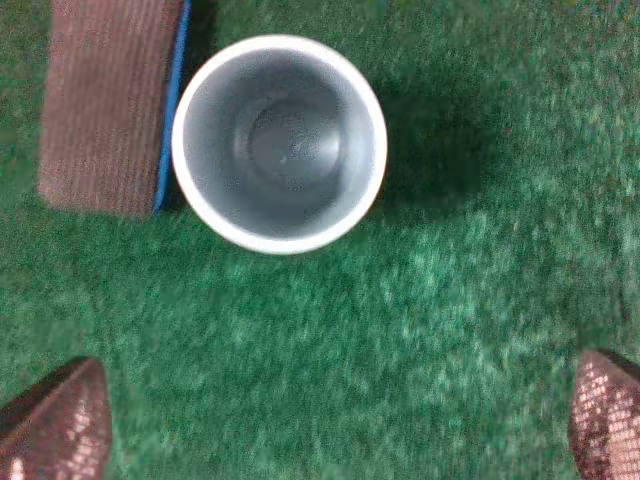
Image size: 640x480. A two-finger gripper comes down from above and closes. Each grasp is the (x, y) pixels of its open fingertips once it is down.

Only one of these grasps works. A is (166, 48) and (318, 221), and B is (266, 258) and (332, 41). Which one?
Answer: B

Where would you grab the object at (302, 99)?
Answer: [[270, 25], [297, 263]]

